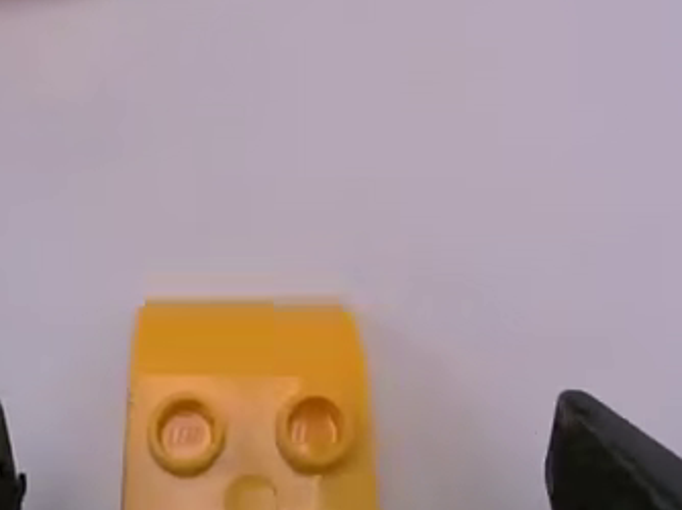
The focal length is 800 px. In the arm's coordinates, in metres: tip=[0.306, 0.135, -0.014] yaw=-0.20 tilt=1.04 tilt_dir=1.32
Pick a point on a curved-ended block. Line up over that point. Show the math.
Curved-ended block: pixel (250, 470)
Going straight down, the gripper lands at: (280, 448)
Offset right in the image: about -0.004 m
Offset up in the image: about -0.002 m
Image right, in the arm's axes = (cos(yaw), sin(yaw)) = (cos(-0.20), sin(-0.20)) = (0.980, -0.199)
Image up, in the arm's axes = (-sin(yaw), cos(yaw)) = (0.199, 0.980)
Move = offset right * image right + offset up * image up = -0.004 * (0.980, -0.199) + (-0.002) * (0.199, 0.980) = (-0.004, -0.001) m
Target = tip + move = (0.306, 0.135) + (-0.004, -0.001) = (0.302, 0.134) m
Length of the move = sqrt((-0.004)^2 + (-0.001)^2) = 0.004 m
Lined up before the move (within 0.02 m)? 0.004 < 0.02, so yes
